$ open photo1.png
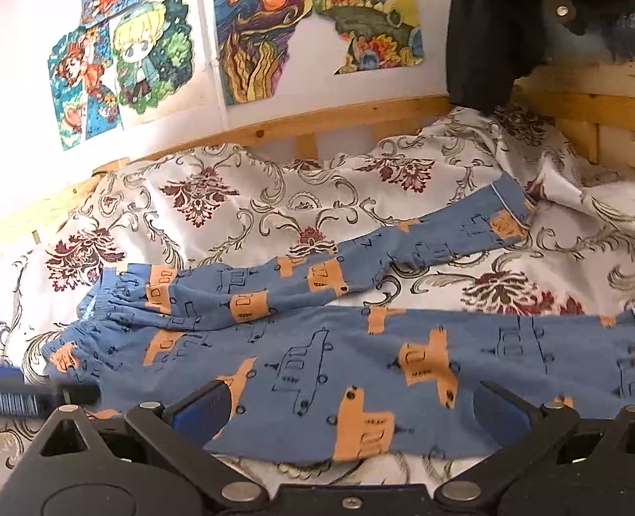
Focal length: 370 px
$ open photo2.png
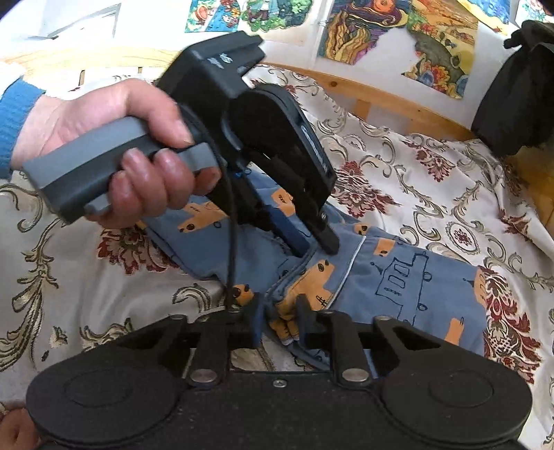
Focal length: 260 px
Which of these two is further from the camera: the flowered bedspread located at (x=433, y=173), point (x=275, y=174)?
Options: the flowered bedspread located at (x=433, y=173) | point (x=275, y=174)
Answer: the flowered bedspread located at (x=433, y=173)
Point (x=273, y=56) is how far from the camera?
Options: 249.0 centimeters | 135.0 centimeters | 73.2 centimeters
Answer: 73.2 centimeters
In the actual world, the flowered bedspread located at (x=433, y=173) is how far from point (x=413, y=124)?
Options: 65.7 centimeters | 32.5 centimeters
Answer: 32.5 centimeters
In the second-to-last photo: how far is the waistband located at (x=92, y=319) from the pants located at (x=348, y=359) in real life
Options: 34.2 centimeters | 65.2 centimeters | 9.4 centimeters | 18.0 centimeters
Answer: 34.2 centimeters
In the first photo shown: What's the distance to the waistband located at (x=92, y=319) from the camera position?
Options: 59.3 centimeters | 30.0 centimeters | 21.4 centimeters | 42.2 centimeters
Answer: 42.2 centimeters
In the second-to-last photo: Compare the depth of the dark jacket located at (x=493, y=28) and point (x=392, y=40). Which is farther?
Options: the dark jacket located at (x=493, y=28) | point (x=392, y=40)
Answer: point (x=392, y=40)
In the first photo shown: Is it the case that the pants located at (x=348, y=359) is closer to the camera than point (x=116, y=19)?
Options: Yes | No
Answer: Yes
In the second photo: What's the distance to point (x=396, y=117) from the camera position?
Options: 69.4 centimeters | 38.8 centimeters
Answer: 69.4 centimeters
